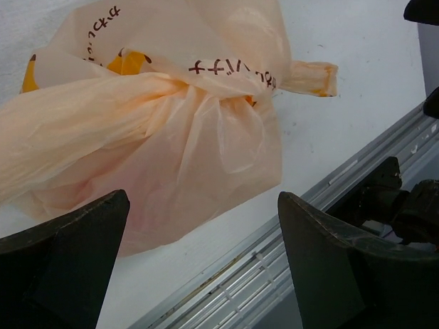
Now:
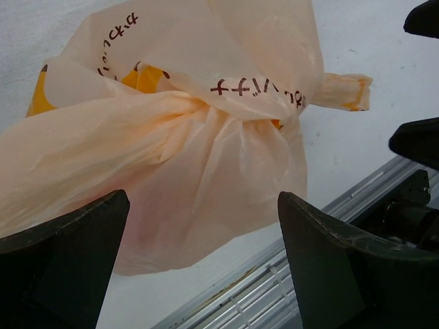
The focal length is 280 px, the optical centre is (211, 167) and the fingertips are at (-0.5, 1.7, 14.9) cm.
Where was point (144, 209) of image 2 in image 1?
[133, 182]
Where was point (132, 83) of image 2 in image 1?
[117, 69]
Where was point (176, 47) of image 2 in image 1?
[156, 34]
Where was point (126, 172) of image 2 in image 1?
[115, 146]
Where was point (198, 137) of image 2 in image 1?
[179, 112]
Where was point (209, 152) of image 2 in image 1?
[190, 125]
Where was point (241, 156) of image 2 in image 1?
[219, 128]
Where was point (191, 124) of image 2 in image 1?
[173, 102]
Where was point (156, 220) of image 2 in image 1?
[145, 193]
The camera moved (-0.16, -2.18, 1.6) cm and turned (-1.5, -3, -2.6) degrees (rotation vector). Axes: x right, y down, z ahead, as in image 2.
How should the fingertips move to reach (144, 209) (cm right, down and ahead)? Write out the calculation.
Match in image 1: (133, 182)
Lens distortion: small
With the camera's turn undone = (133, 182) rotated by (1.5, 3, 2.6) degrees = (148, 171)
Disparity in y = 171 − 209 = -38 px
Pixels from centre = 171 − 167 = 4 px
Depth = (focal length × move down − pixels from centre × move ahead) / disparity = (280 × (-2.18) − 4 × 1.6) / (-38) = (-610.4 − 6.4) / (-38) = -616.8 / (-38) = 16.2 cm
Right of the camera = (x − centre x) × depth / focal length = (144 − 211) × 16.2 / 280 = -3.9 cm
Down from the camera = (y − centre y) × depth / focal length = (209 − 167) × 16.2 / 280 = 2.4 cm
From the fingertips = (right, down, depth) − fingertips = (-3.9, 2.4, 16.2) − (-0.5, 1.7, 14.9) = (-3.4, 0.7, 1.3) cm
If I closed now, would that point be between the fingertips? maybe
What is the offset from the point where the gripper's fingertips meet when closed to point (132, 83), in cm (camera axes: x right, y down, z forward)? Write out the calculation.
Match in image 1: (117, 69)
Lens distortion: small
With the camera's turn undone = (117, 69) rotated by (1.5, 3, 2.6) degrees = (137, 58)
Disparity in y = 58 − 83 = -25 px
Pixels from centre = 58 − 167 = -109 px
Depth = (focal length × move down − pixels from centre × move ahead) / disparity = (280 × (-2.18) − (-109) × 1.6) / (-25) = (-610.4 − (-174.4)) / (-25) = -436 / (-25) = 17.4 cm
Right of the camera = (x − centre x) × depth / focal length = (132 − 211) × 17.4 / 280 = -4.9 cm
Down from the camera = (y − centre y) × depth / focal length = (83 − 167) × 17.4 / 280 = -5.2 cm
From the fingertips = (right, down, depth) − fingertips = (-4.9, -5.2, 17.4) − (-0.5, 1.7, 14.9) = (-4.4, -6.9, 2.5) cm
If I closed now, would that point be between the fingertips? no
